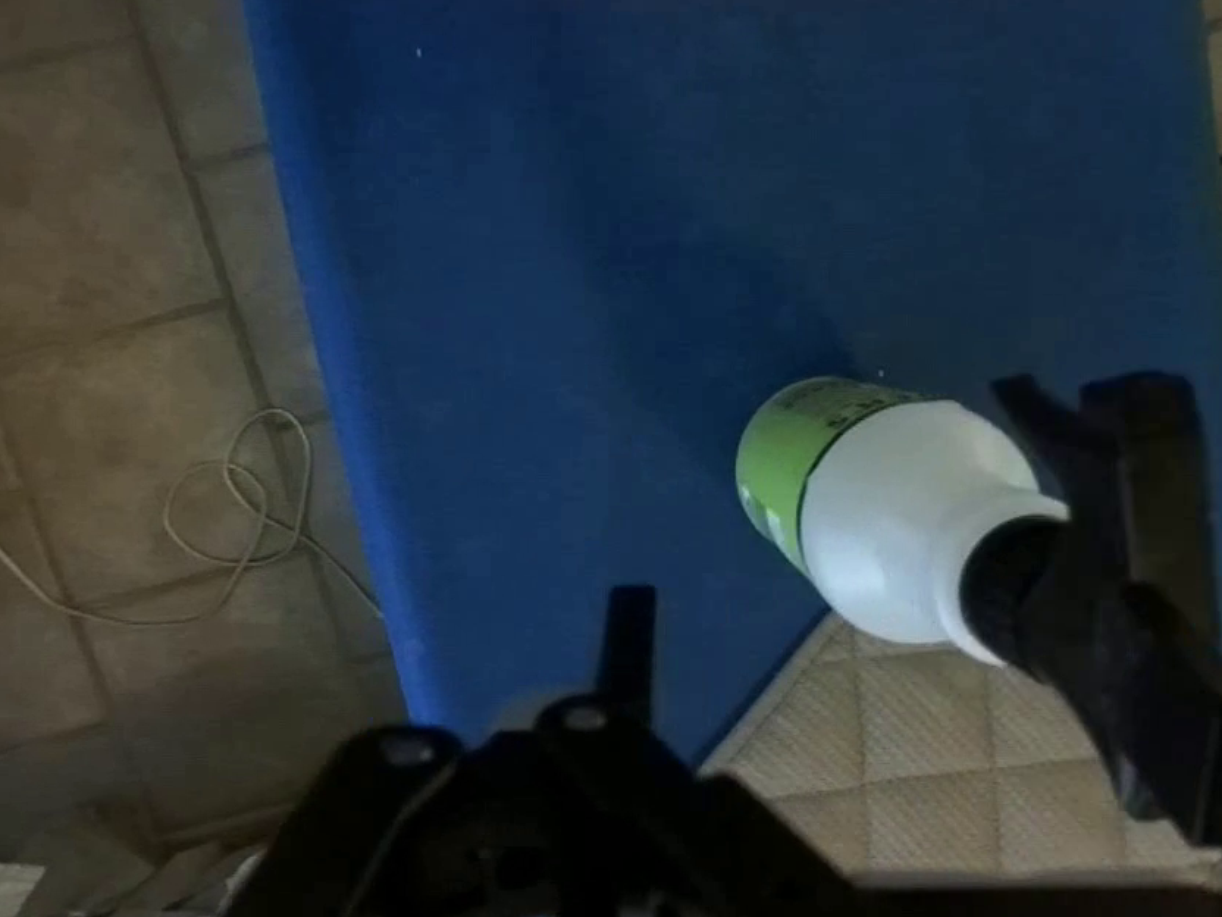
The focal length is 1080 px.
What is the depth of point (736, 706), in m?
0.427
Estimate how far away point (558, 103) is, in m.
0.381
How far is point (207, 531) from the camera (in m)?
1.254
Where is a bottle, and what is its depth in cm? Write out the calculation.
Pixel: (884, 476)
Opposite edges: (843, 615), (937, 399)
Size in the image = √((937 − 843)² + (615 − 399)²) = 236 px
Actual size ≈ 6.4 cm
Distance from the camera = focal length × actual size / size in the image = 1080 × 6.4 / 236 = 29.3 cm
